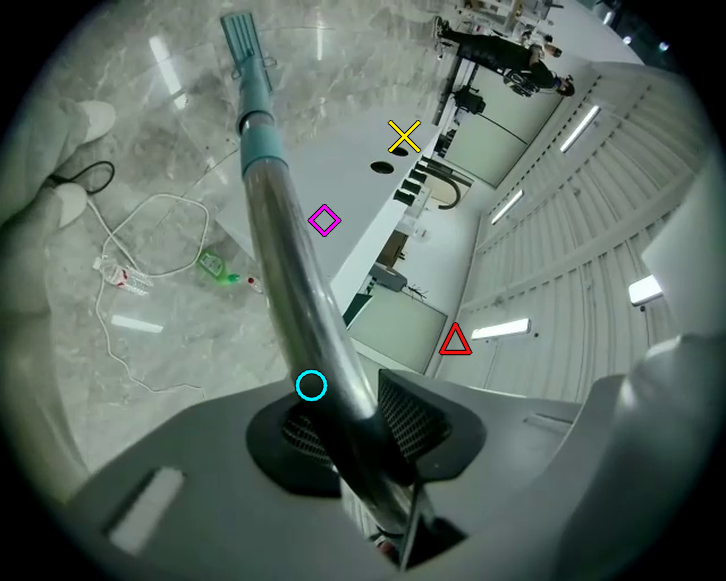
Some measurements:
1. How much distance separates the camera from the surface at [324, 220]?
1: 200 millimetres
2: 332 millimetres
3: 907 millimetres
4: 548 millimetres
4
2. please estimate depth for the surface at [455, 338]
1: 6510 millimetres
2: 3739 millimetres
2
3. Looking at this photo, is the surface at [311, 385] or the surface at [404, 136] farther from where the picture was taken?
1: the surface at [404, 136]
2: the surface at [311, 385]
1
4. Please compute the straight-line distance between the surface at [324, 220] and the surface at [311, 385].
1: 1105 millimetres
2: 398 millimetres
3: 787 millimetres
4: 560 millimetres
4
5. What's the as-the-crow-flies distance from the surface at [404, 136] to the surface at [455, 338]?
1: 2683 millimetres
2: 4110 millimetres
2
